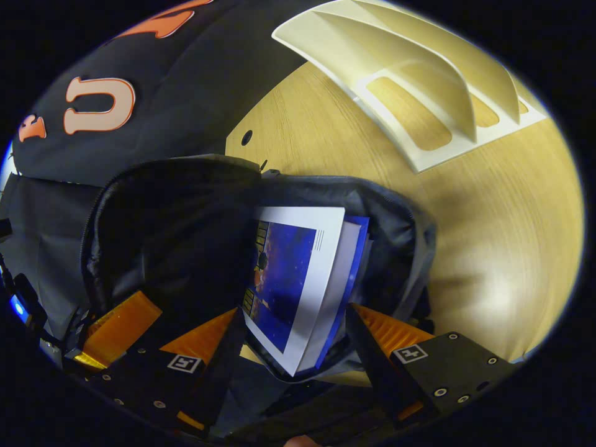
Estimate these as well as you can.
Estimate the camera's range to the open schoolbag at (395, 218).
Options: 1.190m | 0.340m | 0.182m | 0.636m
0.182m
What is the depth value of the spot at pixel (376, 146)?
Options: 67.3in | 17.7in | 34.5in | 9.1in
9.1in
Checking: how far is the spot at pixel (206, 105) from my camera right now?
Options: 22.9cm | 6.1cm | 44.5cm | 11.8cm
44.5cm
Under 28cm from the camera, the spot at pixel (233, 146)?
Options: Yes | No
No
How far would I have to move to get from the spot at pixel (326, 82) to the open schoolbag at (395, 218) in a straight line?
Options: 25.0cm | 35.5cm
35.5cm
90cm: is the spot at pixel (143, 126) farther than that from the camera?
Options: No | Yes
No
